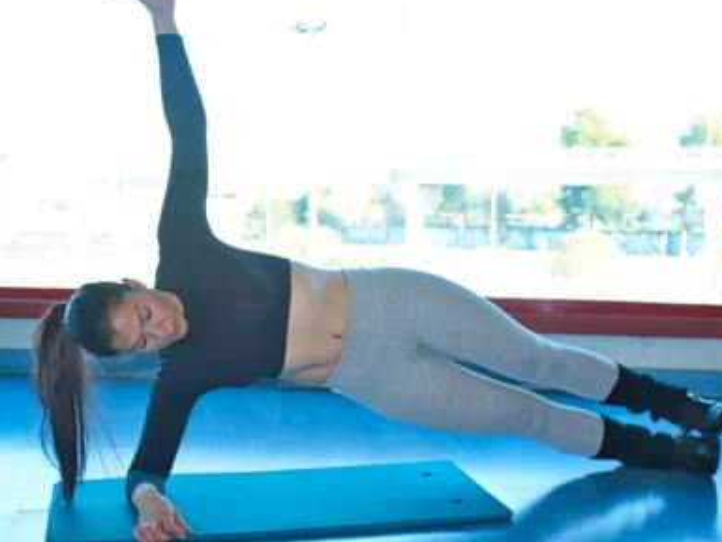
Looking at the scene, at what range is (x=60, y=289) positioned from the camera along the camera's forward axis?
14.5 feet

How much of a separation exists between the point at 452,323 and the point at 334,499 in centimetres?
53

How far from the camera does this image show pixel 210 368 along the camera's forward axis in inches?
92.9

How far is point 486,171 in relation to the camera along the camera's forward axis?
4.58m

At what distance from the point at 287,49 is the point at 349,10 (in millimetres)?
316

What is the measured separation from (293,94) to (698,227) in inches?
73.5

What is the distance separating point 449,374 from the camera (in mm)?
2584

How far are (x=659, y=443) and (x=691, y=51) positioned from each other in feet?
7.24

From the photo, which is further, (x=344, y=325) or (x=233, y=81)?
(x=233, y=81)

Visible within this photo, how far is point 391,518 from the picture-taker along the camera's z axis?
8.04 feet

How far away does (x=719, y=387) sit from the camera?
4212mm

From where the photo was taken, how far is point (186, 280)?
2363mm

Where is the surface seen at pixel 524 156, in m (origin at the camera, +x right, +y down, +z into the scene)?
(0.72, -0.50, 4.56)

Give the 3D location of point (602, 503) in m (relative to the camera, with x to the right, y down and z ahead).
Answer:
(0.62, 0.60, 2.68)

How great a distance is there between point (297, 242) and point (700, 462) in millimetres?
2257

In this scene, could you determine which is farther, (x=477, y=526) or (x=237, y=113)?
(x=237, y=113)

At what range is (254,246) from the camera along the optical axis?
467cm

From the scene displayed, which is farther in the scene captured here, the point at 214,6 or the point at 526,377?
the point at 214,6

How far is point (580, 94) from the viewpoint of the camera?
4526mm

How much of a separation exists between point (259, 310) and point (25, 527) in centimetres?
74

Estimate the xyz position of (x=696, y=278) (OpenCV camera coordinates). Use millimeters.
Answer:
(1468, 33, 4535)
